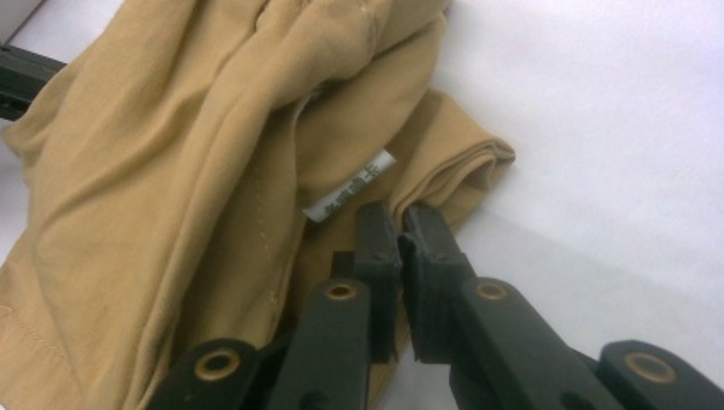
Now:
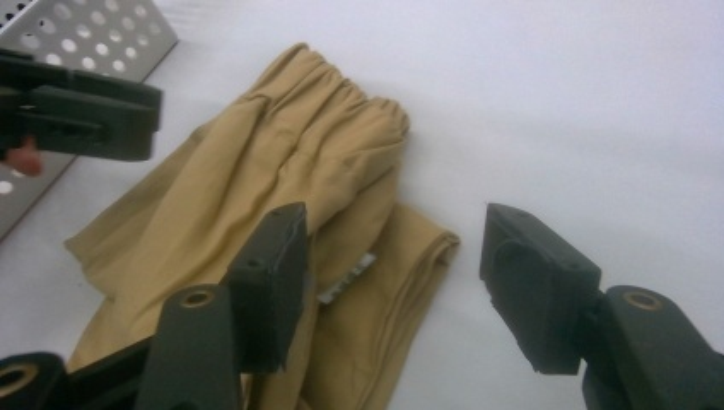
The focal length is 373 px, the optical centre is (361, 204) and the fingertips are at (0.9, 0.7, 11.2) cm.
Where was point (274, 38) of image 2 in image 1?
out of view
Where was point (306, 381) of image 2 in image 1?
[394, 142]
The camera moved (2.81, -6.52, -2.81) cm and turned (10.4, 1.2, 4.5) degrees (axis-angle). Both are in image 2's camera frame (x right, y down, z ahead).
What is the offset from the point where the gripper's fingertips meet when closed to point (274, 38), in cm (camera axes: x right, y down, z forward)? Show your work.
Same point in image 1: out of view, so can't triangulate
Estimated depth ≈ 29.1 cm
Right of the camera ≈ -6.9 cm
Down from the camera ≈ -13.1 cm
Offset = (right, down, depth) - fingertips = (-6.9, -13.1, 29.1) - (0.9, 0.7, 11.2) = (-7.8, -13.8, 17.9) cm
Would closing now pinch that exact spot? no
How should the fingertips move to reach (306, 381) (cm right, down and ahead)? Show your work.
Same point in image 1: (394, 142)
Lens distortion: small
Without the rotation = (394, 142) rotated by (-10.4, -1.2, -4.5) degrees = (383, 208)
Parallax in y = 208 - 381 = -173 px
Pixels from centre = 208 - 204 = 4 px
Depth = (focal length × move down - pixels from centre × move ahead) / parallax = (373 × (-6.52) - 4 × (-2.81)) / (-173) = (-2431.96 - (-11.24)) / (-173) = -2420.72 / (-173) = 14.0 cm
Right of the camera = (x - centre x) × depth / focal length = (306 - 361) × 14.0 / 373 = -2.1 cm
Down from the camera = (y - centre y) × depth / focal length = (381 - 204) × 14.0 / 373 = 6.6 cm
Offset = (right, down, depth) - fingertips = (-2.1, 6.6, 14.0) - (0.9, 0.7, 11.2) = (-3.0, 5.9, 2.8) cm
Would closing now pinch that exact spot? no
